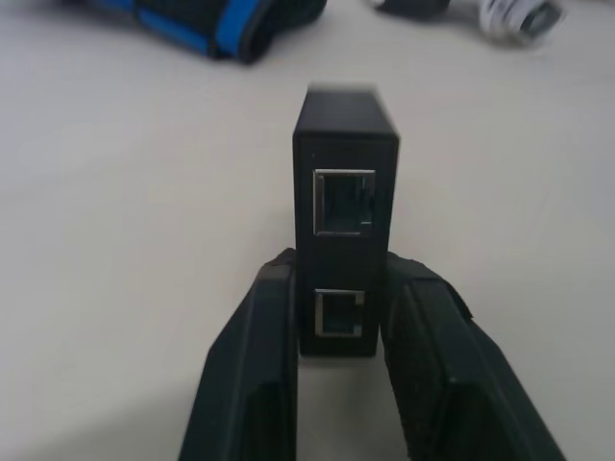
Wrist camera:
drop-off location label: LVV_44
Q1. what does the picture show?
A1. it shows a gripper's two dark fingers around a black block with two square openings, above a pale surface.

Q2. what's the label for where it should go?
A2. LVV_44

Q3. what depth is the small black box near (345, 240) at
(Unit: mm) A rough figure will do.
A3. 80 mm.

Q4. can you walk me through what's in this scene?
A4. a black block-shaped object with two square metal-rimmed openings is between two dark gripper fingers, over a plain pale surface. behind it, at the top, there's a blurry black and blue item on the left and a blurry white or silvery and dark object on the right.

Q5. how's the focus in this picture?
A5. it's a bit soft overall, and the things in the background are quite blurry.

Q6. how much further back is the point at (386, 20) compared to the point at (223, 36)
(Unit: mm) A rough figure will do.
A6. 66 mm.

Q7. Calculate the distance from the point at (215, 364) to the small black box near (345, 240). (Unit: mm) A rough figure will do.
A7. 36 mm.

